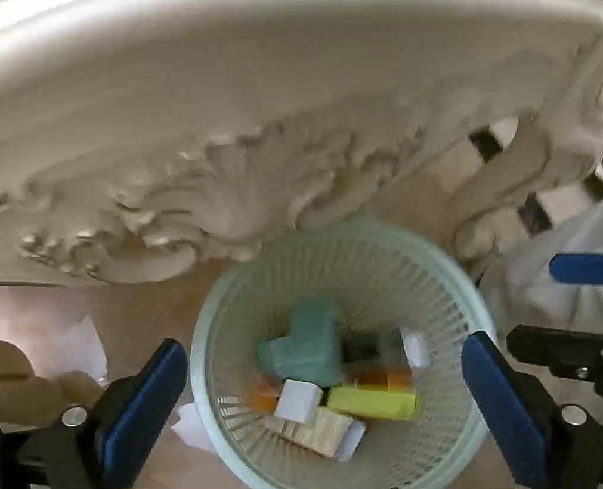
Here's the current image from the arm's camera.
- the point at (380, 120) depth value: 7.0 inches
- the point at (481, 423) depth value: 9.7 inches
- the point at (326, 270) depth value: 13.7 inches
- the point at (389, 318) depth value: 14.7 inches
